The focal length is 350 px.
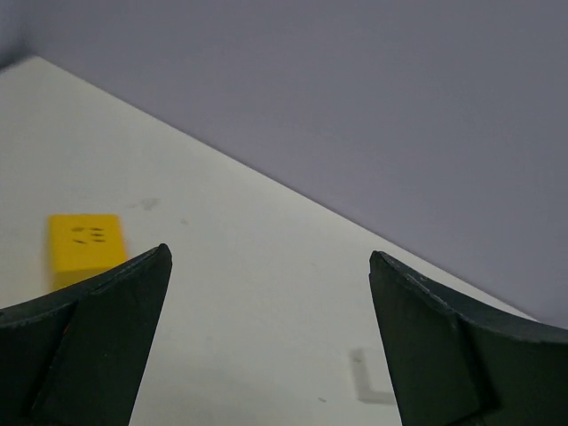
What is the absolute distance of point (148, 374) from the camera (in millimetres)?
312

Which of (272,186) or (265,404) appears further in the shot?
(272,186)

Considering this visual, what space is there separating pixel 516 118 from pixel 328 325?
390mm

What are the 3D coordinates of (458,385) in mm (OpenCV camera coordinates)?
(38, 37, 74)

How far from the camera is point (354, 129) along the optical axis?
0.524 m

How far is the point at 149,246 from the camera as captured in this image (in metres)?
0.397

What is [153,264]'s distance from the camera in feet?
0.427

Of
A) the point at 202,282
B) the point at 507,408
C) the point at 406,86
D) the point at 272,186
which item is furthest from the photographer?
the point at 272,186

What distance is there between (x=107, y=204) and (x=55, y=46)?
0.273 metres

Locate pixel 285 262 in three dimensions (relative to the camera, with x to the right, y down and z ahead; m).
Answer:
(0.004, 0.066, 0.492)

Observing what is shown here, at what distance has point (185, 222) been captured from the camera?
44.7 cm

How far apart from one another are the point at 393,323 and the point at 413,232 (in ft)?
1.867

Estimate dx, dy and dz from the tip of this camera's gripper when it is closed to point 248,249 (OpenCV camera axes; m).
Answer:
(-0.041, 0.029, 0.322)

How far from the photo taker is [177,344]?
1.126ft

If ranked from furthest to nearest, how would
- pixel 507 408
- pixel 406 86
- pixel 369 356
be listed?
pixel 406 86
pixel 369 356
pixel 507 408

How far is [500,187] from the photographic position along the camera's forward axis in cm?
56.2

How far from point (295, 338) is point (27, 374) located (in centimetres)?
37.7

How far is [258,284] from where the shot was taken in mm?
442

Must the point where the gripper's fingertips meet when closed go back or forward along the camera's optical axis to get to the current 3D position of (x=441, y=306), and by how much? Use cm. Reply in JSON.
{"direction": "back", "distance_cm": 6.3}

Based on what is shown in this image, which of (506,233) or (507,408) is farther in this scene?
(506,233)

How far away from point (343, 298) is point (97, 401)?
1.452 ft

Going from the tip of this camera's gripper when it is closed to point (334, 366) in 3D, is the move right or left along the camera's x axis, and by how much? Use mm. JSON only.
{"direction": "right", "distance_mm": 69}

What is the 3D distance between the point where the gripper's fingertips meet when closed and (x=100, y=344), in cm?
7.3

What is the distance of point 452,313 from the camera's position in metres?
0.081

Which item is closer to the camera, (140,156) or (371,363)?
(371,363)

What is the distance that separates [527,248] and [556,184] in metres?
0.151

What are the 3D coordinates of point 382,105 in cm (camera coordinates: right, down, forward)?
(14.2, -15.7, 49.4)
